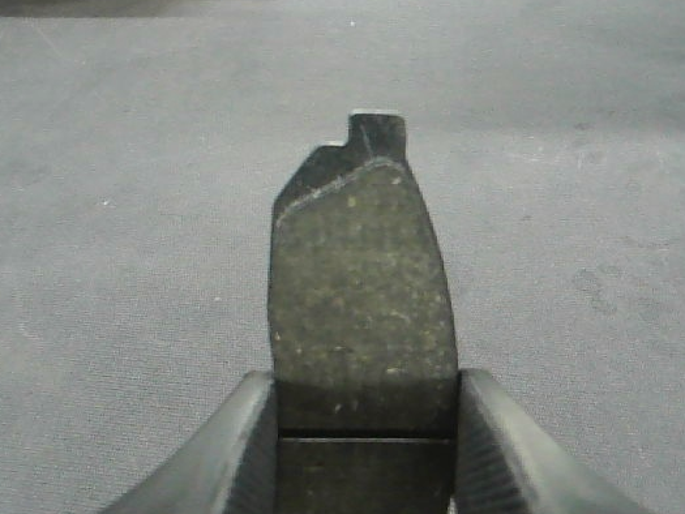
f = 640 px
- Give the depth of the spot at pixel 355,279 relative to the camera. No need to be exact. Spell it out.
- twelve centimetres
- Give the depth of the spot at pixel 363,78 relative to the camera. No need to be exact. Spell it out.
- seventy-three centimetres
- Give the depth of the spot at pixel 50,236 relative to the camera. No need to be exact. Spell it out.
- fifty-six centimetres
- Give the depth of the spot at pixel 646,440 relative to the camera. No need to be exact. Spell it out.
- thirty-six centimetres
